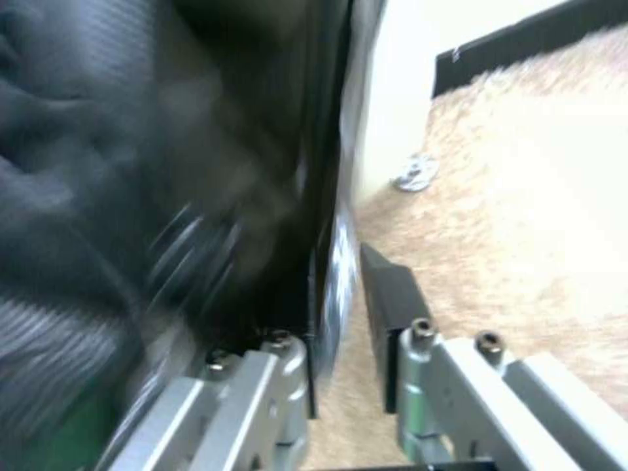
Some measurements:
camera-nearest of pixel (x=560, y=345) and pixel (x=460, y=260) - Pixel (x=560, y=345).
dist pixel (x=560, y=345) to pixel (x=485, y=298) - 0.073 m.
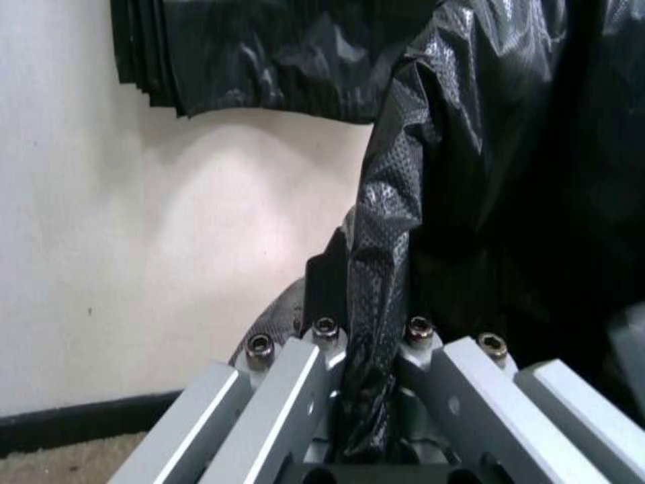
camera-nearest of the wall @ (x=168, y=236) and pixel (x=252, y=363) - Pixel (x=252, y=363).
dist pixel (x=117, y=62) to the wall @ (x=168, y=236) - 0.165 m.
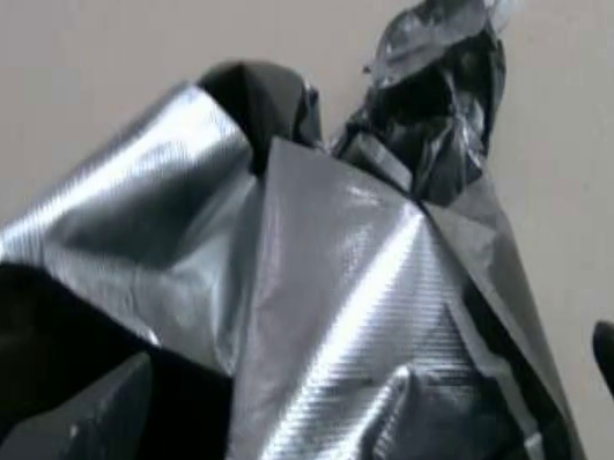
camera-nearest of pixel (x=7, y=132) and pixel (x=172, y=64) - Pixel (x=172, y=64).
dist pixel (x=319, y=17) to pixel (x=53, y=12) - 0.202 m.
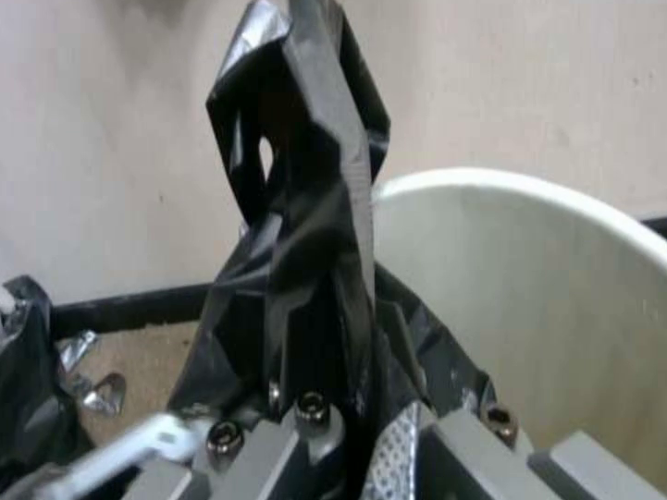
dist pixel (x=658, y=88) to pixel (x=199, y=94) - 0.464 m.
